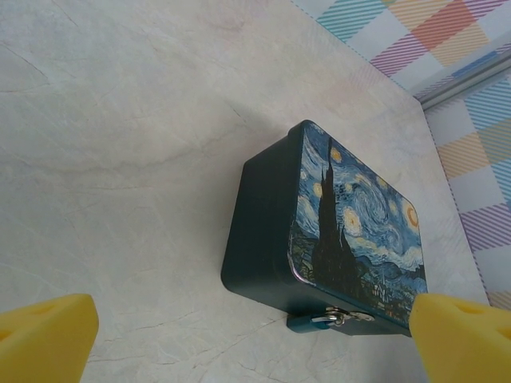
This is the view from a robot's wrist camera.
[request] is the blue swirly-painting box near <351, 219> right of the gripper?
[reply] yes
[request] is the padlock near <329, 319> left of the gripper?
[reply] no
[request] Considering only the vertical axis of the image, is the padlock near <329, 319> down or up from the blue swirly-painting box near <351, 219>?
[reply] down
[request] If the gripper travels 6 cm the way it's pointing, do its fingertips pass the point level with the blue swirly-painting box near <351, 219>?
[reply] no
